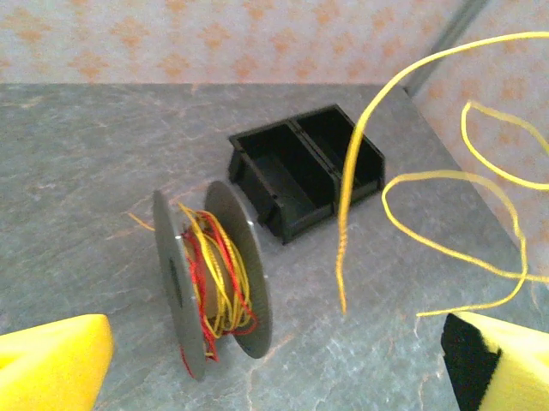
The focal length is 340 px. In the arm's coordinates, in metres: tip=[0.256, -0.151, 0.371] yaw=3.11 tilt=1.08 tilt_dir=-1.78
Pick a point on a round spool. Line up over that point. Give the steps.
Round spool: pixel (221, 203)
Going straight down, the gripper lands at: (175, 408)
Offset right in the picture ≈ 0.008 m
Offset up in the picture ≈ 0.182 m
Picture right, in the arm's axes = (cos(yaw), sin(yaw)) = (cos(3.11), sin(3.11)) = (-1.000, 0.032)
Picture up, in the arm's axes = (-sin(yaw), cos(yaw)) = (-0.032, -1.000)
Move = offset right × picture right + offset up × picture up = 0.008 × (-1.000, 0.032) + 0.182 × (-0.032, -1.000) = (-0.014, -0.182) m
Target = tip + move = (0.256, -0.151) + (-0.014, -0.182) = (0.242, -0.333) m
Distance to move = √((-0.014)² + (-0.182)²) = 0.183 m
Lined up already (within 0.02 m)? 0.183 ≥ 0.02, so no
